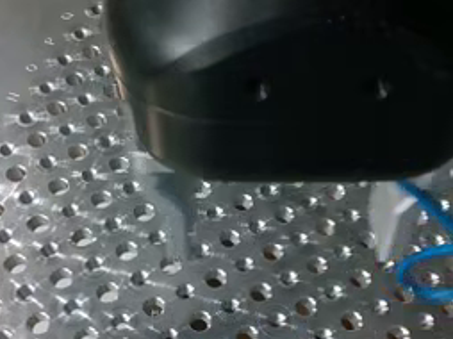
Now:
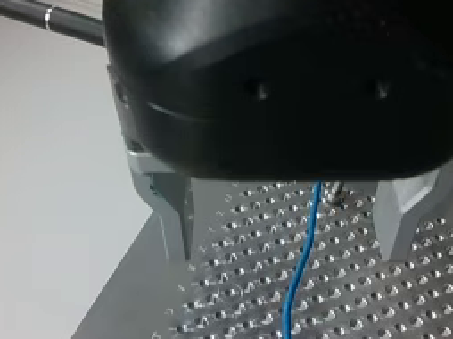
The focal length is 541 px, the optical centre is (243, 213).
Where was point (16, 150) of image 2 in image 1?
out of view
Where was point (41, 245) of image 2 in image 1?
out of view
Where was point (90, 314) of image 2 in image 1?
out of view
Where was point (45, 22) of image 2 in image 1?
out of view
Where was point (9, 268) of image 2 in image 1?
out of view
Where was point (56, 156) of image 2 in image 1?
out of view
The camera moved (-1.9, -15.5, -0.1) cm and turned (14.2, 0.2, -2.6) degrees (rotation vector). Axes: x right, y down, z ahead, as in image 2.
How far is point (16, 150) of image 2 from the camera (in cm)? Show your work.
Match in image 1: out of view, so can't triangulate
Depth by eye ~ 46.7 cm
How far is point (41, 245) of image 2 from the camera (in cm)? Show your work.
Match in image 1: out of view, so can't triangulate
Depth by eye ~ 40.0 cm
